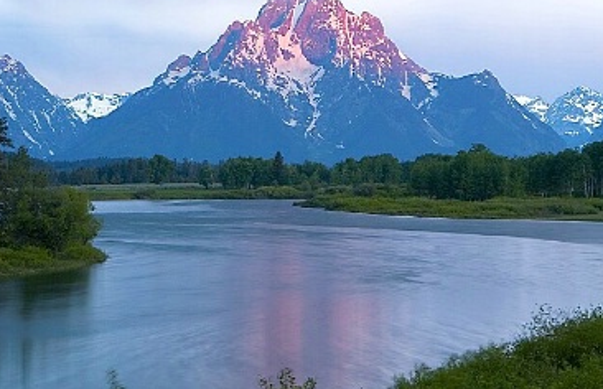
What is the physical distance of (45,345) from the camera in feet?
114

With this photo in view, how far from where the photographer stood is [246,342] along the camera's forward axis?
1371 inches

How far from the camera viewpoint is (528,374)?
19.0 metres

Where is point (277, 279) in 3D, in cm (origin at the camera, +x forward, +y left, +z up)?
(5568, 169, -594)

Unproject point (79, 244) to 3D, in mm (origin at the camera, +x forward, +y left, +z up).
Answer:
(66676, 18687, -4251)

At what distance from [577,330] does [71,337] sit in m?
23.4

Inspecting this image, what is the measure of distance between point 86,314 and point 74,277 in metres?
15.1

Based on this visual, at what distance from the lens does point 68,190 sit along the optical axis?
67475 mm

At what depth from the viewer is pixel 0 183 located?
66273 mm

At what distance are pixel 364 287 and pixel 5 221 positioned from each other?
105 ft

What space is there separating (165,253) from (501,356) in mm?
56073

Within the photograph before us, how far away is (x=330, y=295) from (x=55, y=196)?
92.2 feet

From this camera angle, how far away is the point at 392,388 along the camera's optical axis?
23.7m

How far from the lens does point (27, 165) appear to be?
69.2 metres

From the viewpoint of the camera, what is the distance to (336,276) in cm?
5719

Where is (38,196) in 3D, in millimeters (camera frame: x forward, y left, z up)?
(64461, 21437, -218)

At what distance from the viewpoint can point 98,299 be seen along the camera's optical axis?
47741 millimetres
